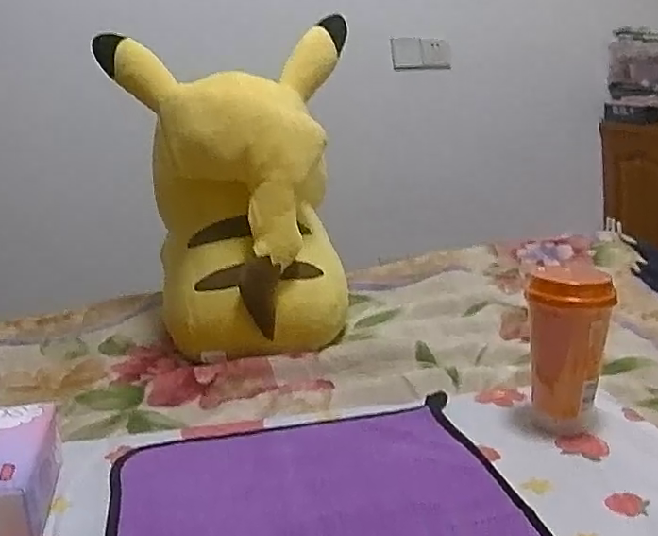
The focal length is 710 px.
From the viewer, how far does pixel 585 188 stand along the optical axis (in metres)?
2.11

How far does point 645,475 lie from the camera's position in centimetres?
51.0

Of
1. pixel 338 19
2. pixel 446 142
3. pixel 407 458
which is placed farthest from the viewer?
pixel 446 142

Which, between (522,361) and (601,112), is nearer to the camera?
(522,361)

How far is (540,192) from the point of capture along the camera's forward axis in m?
2.08

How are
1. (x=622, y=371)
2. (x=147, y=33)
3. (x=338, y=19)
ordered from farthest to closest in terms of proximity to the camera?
(x=147, y=33) → (x=338, y=19) → (x=622, y=371)

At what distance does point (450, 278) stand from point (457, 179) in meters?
0.95

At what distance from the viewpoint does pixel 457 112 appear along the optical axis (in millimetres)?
1966

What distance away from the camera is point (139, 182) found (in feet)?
5.83

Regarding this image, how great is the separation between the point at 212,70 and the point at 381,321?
3.486 ft

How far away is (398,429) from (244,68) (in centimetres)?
139.6

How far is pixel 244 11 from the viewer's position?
176.8 centimetres

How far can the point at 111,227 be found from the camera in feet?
5.84

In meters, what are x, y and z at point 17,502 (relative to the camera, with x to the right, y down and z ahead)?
(-0.205, 0.152, 0.414)

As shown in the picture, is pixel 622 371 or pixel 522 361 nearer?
pixel 622 371

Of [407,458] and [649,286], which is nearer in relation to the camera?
[407,458]

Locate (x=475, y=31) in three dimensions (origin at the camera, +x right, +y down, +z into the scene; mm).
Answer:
(435, -687, 1928)

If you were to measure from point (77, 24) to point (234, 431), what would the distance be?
4.648ft

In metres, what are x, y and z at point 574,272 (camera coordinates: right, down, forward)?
(0.216, -0.002, 0.593)

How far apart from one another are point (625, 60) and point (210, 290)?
1.67 m

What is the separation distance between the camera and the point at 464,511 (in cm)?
46.5

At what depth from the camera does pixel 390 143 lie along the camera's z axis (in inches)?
76.34

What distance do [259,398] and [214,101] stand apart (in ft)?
1.13
